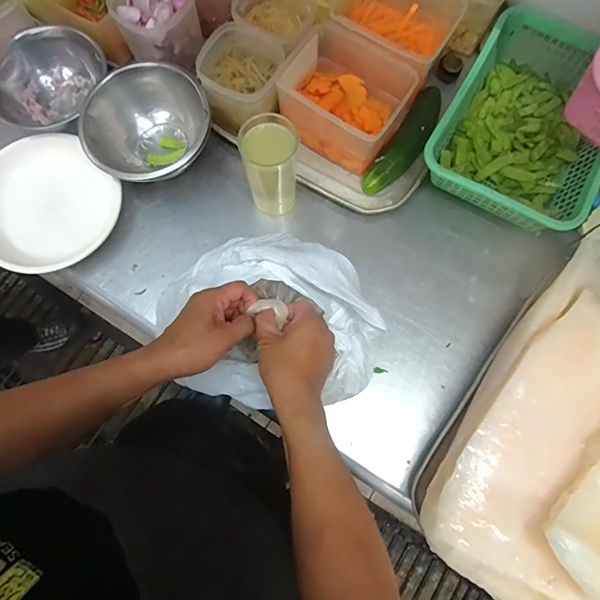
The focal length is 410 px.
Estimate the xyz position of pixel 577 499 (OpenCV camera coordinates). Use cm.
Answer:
(29.7, 21.4, 44.2)

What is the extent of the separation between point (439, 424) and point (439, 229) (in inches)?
10.81

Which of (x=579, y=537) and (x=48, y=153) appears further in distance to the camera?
(x=48, y=153)

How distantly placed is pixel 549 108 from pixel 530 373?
0.429 metres

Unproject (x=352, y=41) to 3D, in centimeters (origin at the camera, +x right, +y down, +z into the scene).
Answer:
(7.4, -36.2, 57.7)

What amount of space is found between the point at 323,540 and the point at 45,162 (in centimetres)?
60.3

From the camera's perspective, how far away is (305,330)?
1.469 feet

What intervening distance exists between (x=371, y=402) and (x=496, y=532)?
0.638ft

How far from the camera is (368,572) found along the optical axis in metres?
0.327

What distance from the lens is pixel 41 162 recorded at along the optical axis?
59.0 cm

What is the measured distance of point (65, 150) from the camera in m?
0.589

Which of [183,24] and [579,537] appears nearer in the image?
[579,537]

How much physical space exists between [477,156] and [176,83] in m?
0.449

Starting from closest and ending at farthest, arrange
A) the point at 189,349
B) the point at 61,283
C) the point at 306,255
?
the point at 189,349 < the point at 306,255 < the point at 61,283

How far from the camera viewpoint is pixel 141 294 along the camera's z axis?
1.919 ft

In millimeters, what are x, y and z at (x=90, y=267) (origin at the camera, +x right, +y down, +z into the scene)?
(-305, -47, 603)

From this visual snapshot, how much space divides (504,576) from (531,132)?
22.98 inches

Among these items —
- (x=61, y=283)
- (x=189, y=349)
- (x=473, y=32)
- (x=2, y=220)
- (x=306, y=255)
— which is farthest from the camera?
(x=61, y=283)

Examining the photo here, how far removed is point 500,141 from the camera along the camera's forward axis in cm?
61.0

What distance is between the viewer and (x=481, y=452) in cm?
45.2

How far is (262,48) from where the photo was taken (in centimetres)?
57.8

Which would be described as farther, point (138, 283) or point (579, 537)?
point (138, 283)

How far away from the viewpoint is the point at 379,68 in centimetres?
57.6
